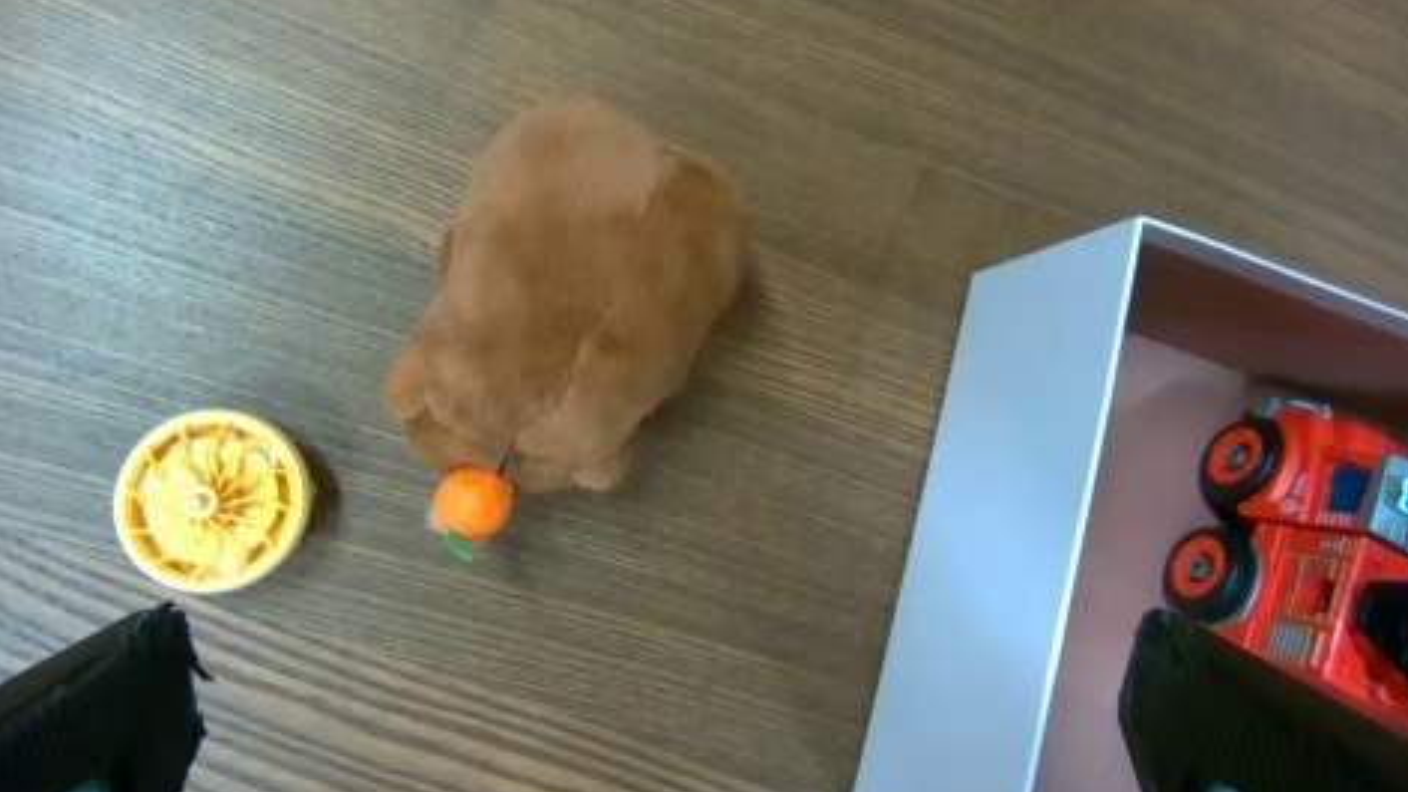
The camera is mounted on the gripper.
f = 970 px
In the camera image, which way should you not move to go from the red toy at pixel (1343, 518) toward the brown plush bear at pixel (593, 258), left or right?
Right
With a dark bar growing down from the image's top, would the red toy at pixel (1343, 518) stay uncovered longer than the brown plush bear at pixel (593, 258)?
Yes
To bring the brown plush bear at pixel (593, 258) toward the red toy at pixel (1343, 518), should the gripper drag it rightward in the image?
Yes
